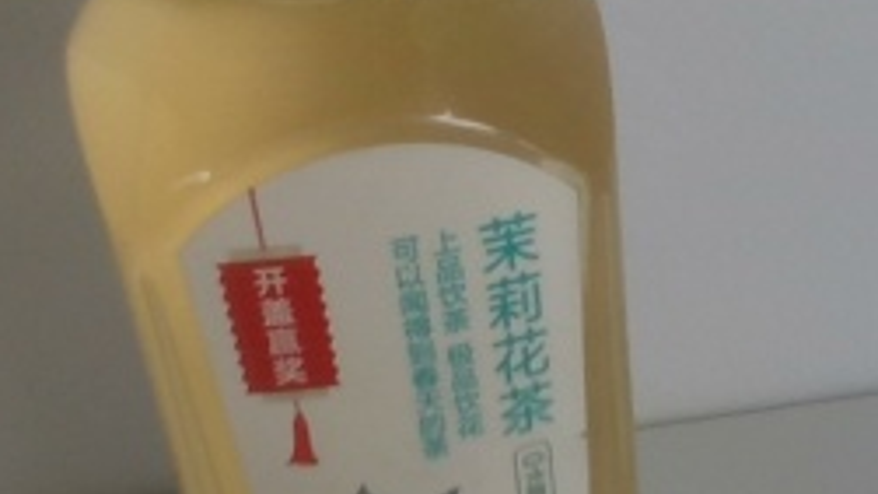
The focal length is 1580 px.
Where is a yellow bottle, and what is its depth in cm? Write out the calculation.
Pixel: (400, 436)
Edge pixels: (155, 383), (626, 350)
Span in pixels = sqrt((626 - 155)^2 + (383 - 350)^2) = 472 px
Real span: about 6.3 cm
Depth = focal length * real span / span in pixels = 1580 * 6.3 / 472 = 21.1 cm
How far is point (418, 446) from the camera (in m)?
0.209
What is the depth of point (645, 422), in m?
0.358
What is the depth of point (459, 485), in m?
0.213
